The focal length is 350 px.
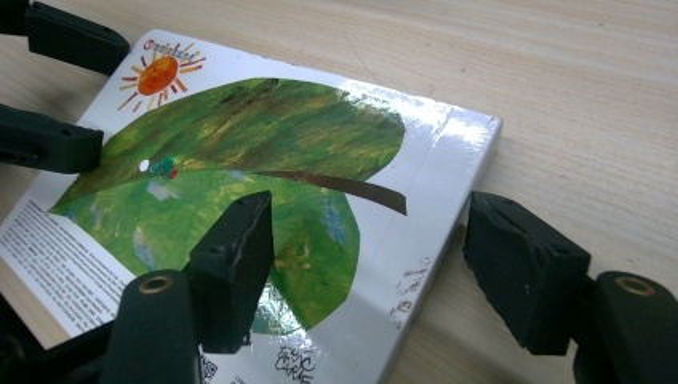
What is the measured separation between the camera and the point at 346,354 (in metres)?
0.091

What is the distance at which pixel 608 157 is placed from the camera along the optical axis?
10.3 cm

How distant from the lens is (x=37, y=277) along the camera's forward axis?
139 mm

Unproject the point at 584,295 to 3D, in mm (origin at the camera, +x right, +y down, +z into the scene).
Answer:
(46, 19, 64)

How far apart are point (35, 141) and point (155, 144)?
41 millimetres

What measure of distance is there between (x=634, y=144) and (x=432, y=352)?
0.085 metres

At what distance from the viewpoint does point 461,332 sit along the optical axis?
98 mm

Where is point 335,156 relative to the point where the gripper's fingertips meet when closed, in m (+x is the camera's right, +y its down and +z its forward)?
(-0.010, -0.020, 0.004)

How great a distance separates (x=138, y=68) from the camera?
17.0 centimetres

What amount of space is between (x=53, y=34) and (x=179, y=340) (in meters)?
0.191

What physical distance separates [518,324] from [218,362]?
0.243ft

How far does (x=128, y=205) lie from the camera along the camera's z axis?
0.137 meters

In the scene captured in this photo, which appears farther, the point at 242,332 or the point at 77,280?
the point at 77,280

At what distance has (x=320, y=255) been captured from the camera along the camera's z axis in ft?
0.346

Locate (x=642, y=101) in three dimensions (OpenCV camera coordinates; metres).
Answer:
(0.093, -0.028, 0.105)

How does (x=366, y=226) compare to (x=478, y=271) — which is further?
(x=366, y=226)

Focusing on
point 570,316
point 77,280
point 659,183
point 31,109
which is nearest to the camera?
point 570,316

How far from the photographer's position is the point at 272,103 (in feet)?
0.443

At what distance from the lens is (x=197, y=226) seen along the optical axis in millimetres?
109

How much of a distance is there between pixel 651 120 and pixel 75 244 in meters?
0.207

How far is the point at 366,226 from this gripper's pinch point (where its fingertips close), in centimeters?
0.8

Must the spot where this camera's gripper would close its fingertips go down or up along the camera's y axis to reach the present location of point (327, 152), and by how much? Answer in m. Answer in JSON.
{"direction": "up", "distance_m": 0.022}

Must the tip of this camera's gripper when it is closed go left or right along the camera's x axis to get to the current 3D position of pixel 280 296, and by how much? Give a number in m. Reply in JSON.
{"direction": "left", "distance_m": 0.024}

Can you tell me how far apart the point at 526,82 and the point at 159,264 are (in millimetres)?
136

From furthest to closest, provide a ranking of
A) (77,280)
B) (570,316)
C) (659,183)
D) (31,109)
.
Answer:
1. (31,109)
2. (77,280)
3. (659,183)
4. (570,316)

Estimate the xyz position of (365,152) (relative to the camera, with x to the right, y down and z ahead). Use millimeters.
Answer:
(9, -13, 114)

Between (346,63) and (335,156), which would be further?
(346,63)
